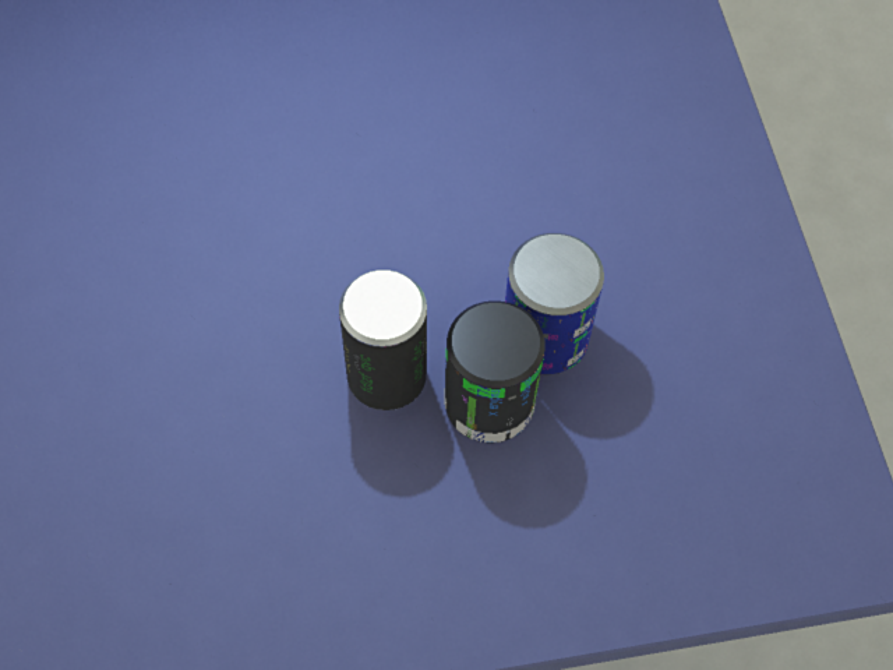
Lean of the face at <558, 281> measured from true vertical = 90°
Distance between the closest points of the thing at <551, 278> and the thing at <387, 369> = 0.07 metres
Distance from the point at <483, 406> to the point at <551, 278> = 0.11 metres
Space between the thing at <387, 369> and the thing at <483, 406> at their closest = 0.02 metres
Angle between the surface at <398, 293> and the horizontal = 0°
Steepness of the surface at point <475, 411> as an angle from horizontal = 90°
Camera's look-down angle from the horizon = 62°
